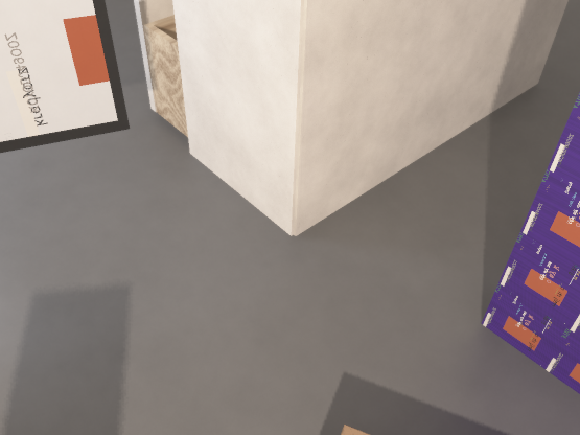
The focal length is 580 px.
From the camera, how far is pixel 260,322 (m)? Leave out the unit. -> 0.542
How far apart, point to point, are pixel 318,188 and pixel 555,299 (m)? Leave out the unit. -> 0.244
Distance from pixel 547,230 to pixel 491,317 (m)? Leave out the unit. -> 0.121
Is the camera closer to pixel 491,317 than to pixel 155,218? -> Yes.
